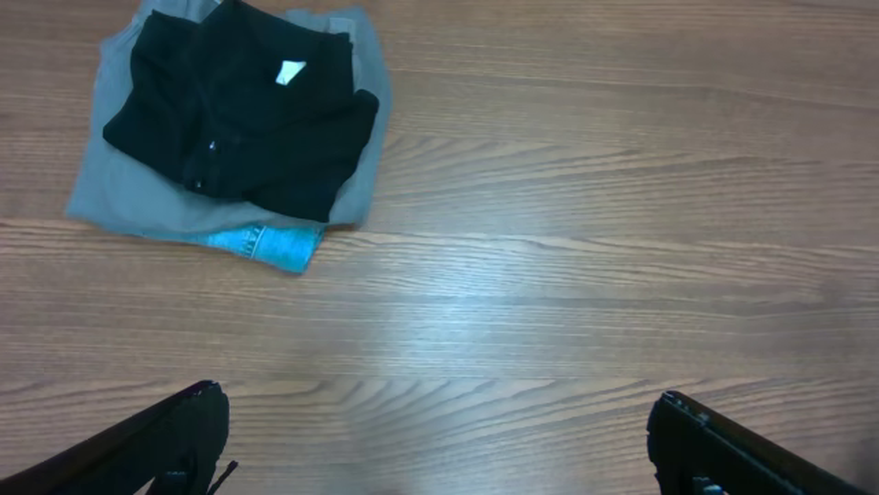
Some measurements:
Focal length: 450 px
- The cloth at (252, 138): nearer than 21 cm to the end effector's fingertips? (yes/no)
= no
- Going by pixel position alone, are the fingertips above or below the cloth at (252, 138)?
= below
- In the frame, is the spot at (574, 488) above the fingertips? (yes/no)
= no
